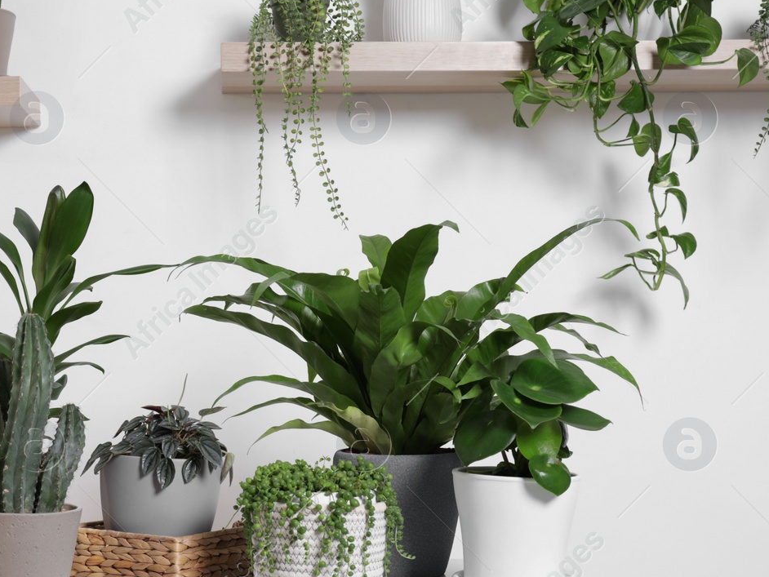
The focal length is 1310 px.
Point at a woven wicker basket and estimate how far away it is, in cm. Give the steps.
Location: (159, 560)
Edge pixels: (74, 558), (250, 565)
Apparent size = sqrt((250 - 74)^2 + (565 - 558)^2) = 176 px
True size: about 20.1 cm
Depth = focal length * true size / apparent size = 1310 * 20.1 / 176 = 149.6 cm
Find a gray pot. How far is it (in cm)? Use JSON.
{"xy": [420, 508], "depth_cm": 153.7}
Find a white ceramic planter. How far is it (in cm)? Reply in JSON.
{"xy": [308, 557], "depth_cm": 138.8}
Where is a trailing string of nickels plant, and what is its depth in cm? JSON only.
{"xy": [298, 55], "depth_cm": 178.0}
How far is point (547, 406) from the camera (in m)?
1.41
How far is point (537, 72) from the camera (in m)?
1.80
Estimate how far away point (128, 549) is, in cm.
150.0
